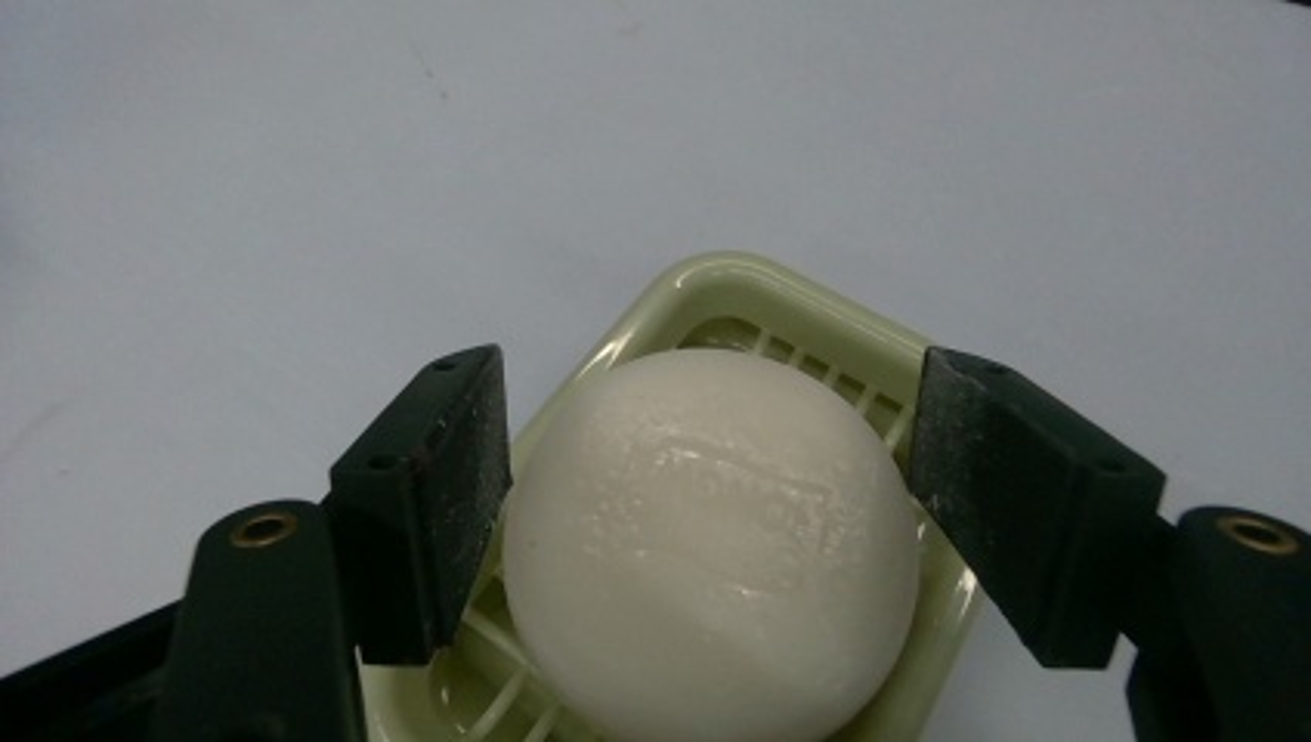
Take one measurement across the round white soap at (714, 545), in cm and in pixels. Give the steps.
Physical span ≈ 6.3 cm
Edge pixels: (505, 545), (916, 545)
Span in the image = 916 - 505 = 411 px
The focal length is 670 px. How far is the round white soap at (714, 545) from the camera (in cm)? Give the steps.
Depth = focal length * physical span / span in the image = 670 * 6.3 / 411 = 10.3 cm
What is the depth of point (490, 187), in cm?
21.0
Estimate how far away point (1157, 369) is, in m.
0.17
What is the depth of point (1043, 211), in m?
0.20
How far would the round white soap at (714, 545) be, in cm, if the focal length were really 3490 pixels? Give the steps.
Depth = focal length * physical span / span in the image = 3490 * 6.3 / 411 = 53.5 cm
